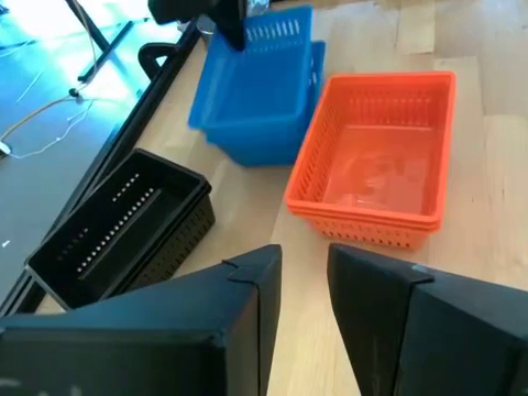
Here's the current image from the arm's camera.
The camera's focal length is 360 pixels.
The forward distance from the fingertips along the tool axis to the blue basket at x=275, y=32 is 36.1 cm.
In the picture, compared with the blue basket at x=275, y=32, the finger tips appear lower.
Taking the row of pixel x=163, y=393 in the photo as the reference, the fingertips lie above it.
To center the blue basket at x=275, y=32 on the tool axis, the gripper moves 0.8 cm to the left and 9.9 cm up.
